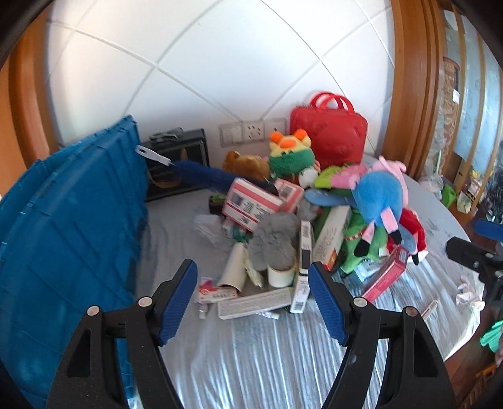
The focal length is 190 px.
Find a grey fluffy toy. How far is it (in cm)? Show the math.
Pixel: (271, 246)
Opposite edges: (251, 238), (295, 244)
Span in the image = √((295 − 251)² + (244 − 238)²) = 44 px
Actual span ≈ 7.1 cm
Depth = focal length × actual span / span in the image = 190 × 7.1 / 44 = 30.7 cm
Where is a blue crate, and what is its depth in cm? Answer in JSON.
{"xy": [93, 249], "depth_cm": 18.2}
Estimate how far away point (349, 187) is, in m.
0.341
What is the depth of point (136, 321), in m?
0.058
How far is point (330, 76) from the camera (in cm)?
57.0
